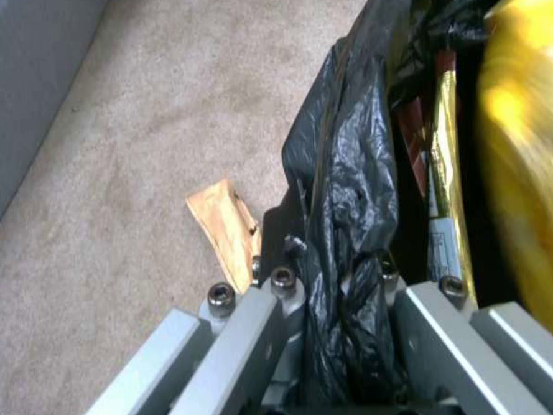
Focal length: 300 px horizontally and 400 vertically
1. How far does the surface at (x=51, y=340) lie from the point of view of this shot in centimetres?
41.9
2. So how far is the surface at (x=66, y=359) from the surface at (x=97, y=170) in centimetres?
25.5
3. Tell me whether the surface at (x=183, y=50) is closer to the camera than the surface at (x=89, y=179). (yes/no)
no
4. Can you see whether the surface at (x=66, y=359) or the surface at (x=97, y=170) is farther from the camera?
surface at (x=97, y=170)
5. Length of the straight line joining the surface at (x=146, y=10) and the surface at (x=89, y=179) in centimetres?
41.3
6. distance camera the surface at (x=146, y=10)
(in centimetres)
76.7
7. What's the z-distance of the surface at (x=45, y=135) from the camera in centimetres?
58.3
